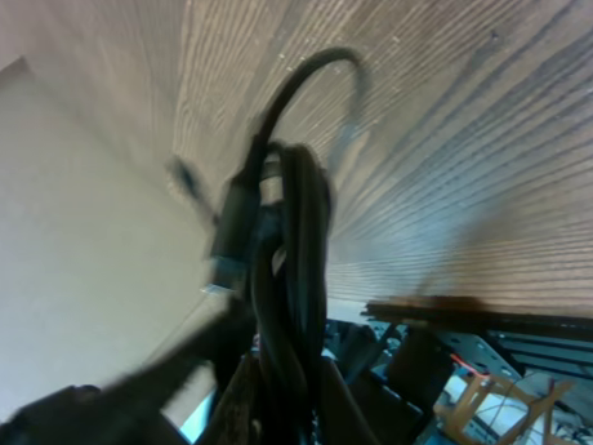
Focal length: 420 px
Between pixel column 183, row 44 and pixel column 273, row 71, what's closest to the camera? pixel column 273, row 71
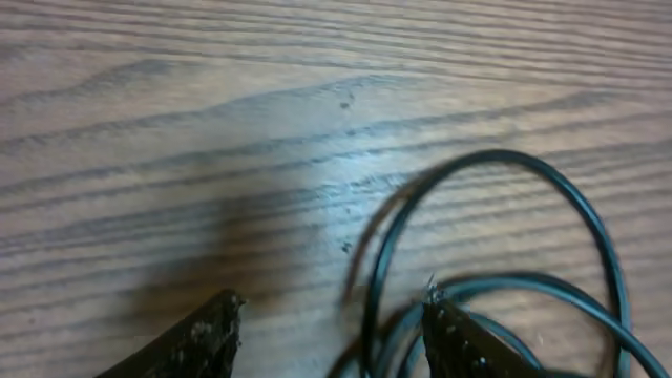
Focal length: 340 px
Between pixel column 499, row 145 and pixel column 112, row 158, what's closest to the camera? pixel column 112, row 158
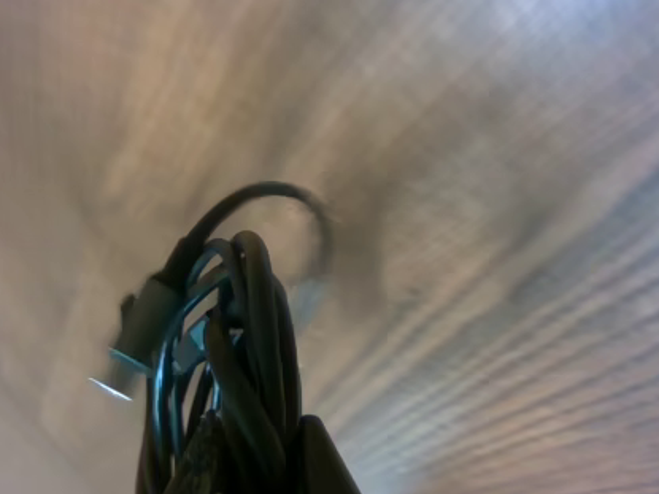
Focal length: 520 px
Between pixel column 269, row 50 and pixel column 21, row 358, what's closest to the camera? pixel column 269, row 50
